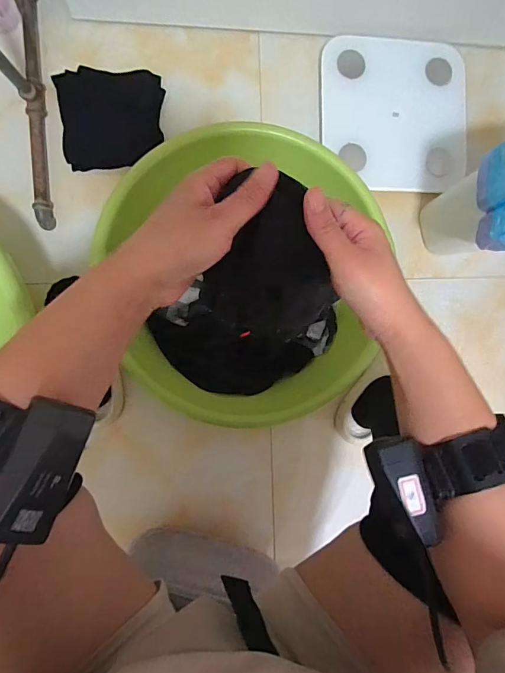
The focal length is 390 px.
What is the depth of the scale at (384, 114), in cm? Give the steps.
Edges: (392, 38), (392, 191)
Actual size ≈ 30.1 cm
Size in pixels = 191 − 38 = 153 px
Distance from the camera = focal length × actual size / size in pixels = 390 × 30.1 / 153 = 76.7 cm
